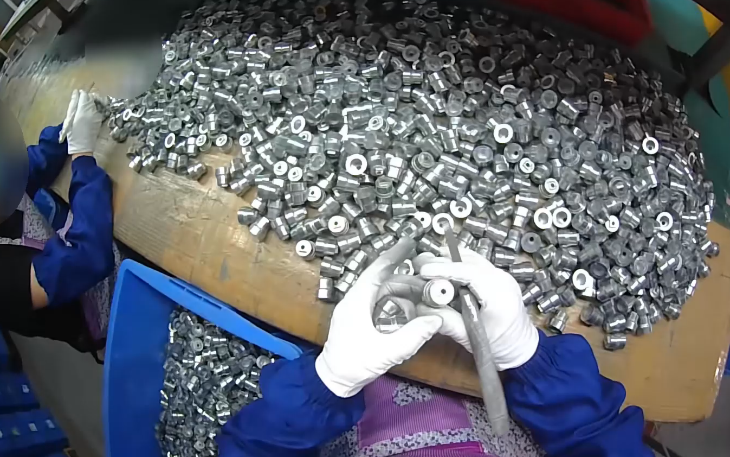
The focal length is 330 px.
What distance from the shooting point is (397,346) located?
251mm

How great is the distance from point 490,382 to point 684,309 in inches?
13.49

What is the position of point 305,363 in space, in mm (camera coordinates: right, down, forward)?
(-63, 134, 313)

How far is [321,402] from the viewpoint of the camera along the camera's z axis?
0.28m

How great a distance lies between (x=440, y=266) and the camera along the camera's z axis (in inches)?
10.74

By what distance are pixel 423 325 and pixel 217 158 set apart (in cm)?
38.3

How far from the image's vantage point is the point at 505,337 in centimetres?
25.5

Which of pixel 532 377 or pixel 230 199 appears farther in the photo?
pixel 230 199

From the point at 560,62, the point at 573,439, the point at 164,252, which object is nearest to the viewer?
the point at 573,439

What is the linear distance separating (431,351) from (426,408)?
0.11m

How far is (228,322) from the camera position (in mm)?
395

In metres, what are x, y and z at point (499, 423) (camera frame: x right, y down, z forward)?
(0.104, 0.161, 0.221)

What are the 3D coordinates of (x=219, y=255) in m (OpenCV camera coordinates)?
(-0.199, 0.036, 0.421)

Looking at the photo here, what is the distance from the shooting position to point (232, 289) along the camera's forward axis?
407mm

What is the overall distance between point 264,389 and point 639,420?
0.40 m

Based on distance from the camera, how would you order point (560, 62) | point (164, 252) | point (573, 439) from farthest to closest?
point (164, 252) > point (560, 62) > point (573, 439)

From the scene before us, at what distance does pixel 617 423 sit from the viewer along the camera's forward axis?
0.724 ft

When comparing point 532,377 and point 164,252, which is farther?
point 164,252

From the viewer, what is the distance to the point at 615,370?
31.4cm

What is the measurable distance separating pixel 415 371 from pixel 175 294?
34.0cm

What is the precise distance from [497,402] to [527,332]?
73mm

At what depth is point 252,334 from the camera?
388 millimetres

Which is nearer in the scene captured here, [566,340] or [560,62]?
[566,340]
